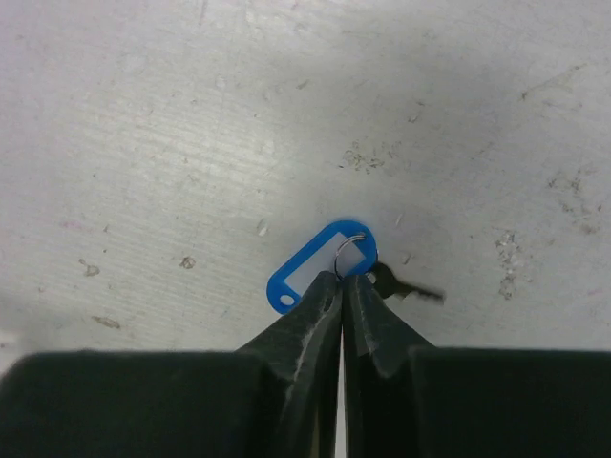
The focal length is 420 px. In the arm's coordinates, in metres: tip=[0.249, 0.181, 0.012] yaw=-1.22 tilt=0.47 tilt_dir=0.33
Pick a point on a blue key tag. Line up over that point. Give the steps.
Blue key tag: pixel (288, 281)
Where the gripper would land: (340, 269)
Offset right in the picture ≈ -0.020 m
Offset up in the picture ≈ -0.005 m
Picture right, in the arm's axes = (cos(yaw), sin(yaw)) = (cos(-1.22), sin(-1.22)) = (0.344, -0.939)
Picture up, in the arm's axes = (-sin(yaw), cos(yaw)) = (0.939, 0.344)
Move = offset right · picture right + offset up · picture up = -0.020 · (0.344, -0.939) + (-0.005) · (0.939, 0.344) = (-0.012, 0.017) m
New position = tip + move = (0.249, 0.181) + (-0.012, 0.017) = (0.237, 0.198) m
Distance to move = √((-0.012)² + 0.017²) = 0.021 m
Already lined up (within 0.02 m)? 0.021 ≥ 0.02, so no
